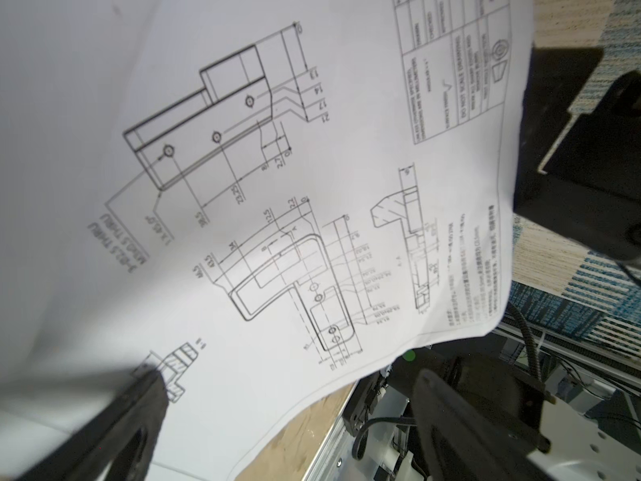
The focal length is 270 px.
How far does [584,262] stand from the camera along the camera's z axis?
1.625ft

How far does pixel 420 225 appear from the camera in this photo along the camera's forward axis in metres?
0.134

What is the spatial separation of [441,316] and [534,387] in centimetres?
21.3

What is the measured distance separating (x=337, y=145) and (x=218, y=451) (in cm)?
13.3

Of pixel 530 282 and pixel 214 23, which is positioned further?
pixel 530 282

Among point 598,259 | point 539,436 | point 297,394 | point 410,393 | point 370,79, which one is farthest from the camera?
point 598,259

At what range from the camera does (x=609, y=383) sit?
597 millimetres

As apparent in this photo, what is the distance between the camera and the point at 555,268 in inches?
20.62

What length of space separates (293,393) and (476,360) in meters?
0.256

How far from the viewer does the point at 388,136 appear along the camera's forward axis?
108 millimetres

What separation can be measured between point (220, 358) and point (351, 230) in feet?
0.240

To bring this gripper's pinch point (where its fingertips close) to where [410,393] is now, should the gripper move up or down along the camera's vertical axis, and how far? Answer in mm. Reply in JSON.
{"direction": "down", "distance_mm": 119}

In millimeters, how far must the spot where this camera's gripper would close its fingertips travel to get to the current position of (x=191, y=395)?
37

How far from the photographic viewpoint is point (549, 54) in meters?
0.107

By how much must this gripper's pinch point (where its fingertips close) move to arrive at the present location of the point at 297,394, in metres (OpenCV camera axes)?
(-0.003, 0.029, 0.053)

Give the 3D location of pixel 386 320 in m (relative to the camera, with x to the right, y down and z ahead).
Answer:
(0.036, 0.042, 0.157)

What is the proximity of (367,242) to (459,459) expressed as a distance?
76mm

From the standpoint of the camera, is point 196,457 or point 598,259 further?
point 598,259

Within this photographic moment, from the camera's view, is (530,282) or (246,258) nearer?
(246,258)

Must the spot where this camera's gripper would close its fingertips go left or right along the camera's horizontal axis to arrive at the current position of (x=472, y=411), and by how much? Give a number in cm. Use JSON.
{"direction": "right", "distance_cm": 5.2}

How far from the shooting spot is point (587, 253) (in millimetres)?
483

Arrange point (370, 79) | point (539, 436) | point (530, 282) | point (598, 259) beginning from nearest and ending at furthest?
point (370, 79) → point (539, 436) → point (598, 259) → point (530, 282)

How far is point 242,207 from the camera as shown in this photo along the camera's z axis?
3.45 inches

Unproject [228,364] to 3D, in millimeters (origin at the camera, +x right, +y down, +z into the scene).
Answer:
(-37, 46, 105)

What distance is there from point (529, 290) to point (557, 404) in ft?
1.110

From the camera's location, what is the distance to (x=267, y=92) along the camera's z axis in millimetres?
79

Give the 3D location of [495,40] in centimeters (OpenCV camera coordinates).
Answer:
(6.2, -6.7, 10.2)
